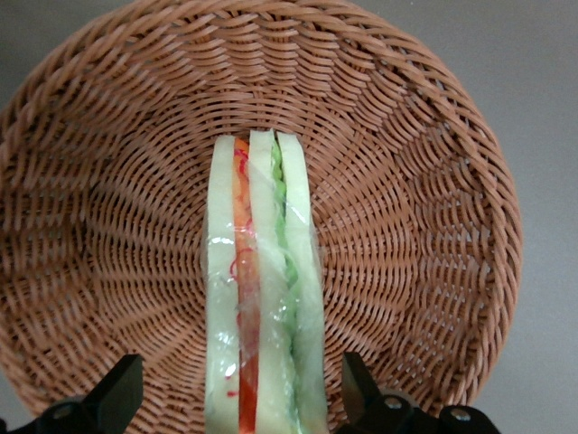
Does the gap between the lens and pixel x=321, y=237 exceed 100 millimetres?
yes
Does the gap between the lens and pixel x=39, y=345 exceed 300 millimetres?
no
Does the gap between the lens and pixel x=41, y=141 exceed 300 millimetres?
no
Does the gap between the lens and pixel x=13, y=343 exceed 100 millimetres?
yes
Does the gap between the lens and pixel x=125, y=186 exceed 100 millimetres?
yes
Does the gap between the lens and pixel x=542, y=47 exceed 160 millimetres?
yes
